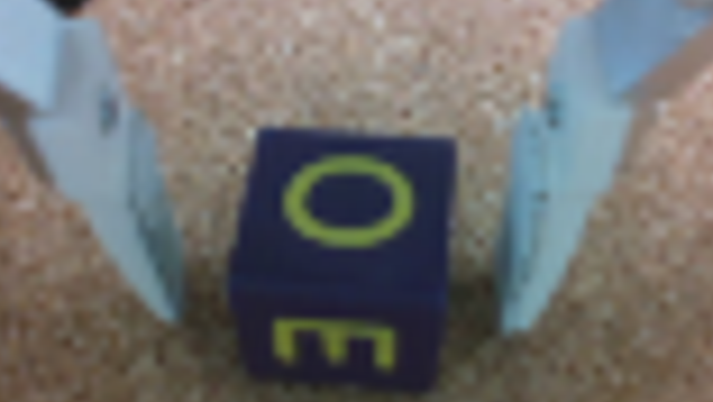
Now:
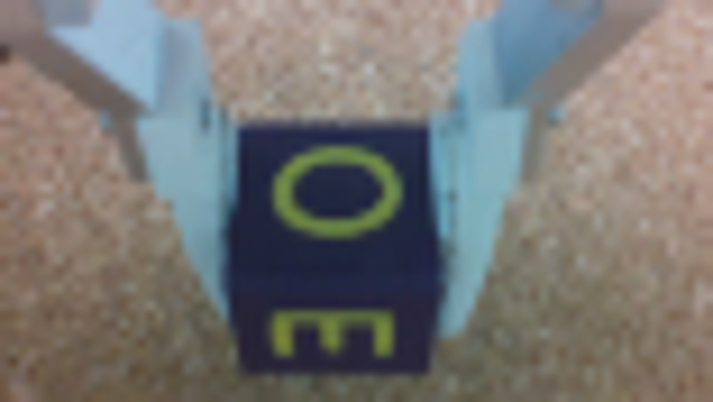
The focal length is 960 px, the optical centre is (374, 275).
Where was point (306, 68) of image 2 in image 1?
[353, 79]
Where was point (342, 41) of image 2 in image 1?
[398, 56]
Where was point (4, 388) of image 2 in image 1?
out of view
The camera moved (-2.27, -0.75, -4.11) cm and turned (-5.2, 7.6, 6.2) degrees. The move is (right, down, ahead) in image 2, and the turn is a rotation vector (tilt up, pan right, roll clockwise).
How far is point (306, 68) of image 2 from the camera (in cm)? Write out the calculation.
In image 1: (353, 79)
Lens distortion: small
Without the rotation = (353, 79) rotated by (5.2, -7.6, -6.2) degrees = (196, -6)
Parallax in x = 196 - 306 = -110 px
Pixels from centre = 196 - 374 = -178 px
Depth = (focal length × move right - pixels from centre × move ahead) / parallax = (960 × (-2.27) - (-178) × (-4.11)) / (-110) = (-2179.2 - 731.58) / (-110) = -2910.78 / (-110) = 26.5 cm
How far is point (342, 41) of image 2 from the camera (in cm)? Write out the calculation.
In image 1: (398, 56)
Lens distortion: small
Without the rotation = (398, 56) rotated by (5.2, -7.6, -6.2) degrees = (240, -34)
Parallax in x = 240 - 342 = -102 px
Pixels from centre = 240 - 374 = -134 px
Depth = (focal length × move right - pixels from centre × move ahead) / parallax = (960 × (-2.27) - (-134) × (-4.11)) / (-102) = (-2179.2 - 550.74) / (-102) = -2729.94 / (-102) = 26.8 cm
